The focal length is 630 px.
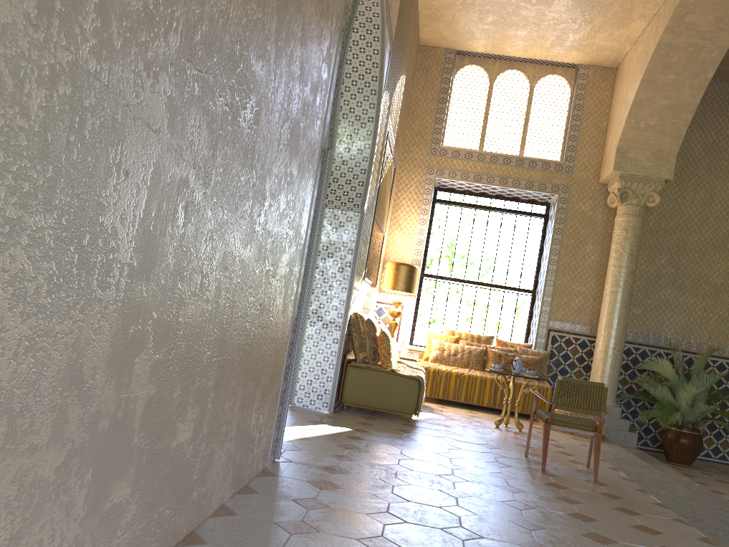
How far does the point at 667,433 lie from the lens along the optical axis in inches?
493

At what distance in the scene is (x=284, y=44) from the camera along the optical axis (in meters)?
4.45

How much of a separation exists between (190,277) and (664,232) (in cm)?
1322

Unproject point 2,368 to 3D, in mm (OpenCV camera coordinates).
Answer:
(-1132, 298, 1970)

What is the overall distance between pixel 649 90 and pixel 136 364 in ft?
40.3

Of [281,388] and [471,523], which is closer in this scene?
[471,523]

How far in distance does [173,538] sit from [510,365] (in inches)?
421

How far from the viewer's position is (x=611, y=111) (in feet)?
47.1

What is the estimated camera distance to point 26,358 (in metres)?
2.08

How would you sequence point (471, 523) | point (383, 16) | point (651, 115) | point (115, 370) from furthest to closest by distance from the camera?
1. point (651, 115)
2. point (383, 16)
3. point (471, 523)
4. point (115, 370)

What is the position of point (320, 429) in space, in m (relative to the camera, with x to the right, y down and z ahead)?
(-0.58, 2.03, 8.18)

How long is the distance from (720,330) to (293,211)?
12.1 meters

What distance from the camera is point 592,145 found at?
571 inches

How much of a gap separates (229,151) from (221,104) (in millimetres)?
303

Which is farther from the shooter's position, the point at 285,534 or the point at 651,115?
the point at 651,115

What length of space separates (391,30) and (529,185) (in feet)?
20.0

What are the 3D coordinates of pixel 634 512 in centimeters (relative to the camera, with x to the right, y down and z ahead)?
(279, 247, 643)

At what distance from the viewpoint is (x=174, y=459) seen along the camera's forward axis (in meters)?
3.51

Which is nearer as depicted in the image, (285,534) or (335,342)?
(285,534)

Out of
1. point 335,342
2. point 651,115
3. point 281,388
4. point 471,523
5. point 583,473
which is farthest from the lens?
point 651,115

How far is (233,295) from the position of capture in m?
4.13

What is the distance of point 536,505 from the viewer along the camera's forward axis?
6049 millimetres

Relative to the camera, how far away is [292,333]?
19.9 ft
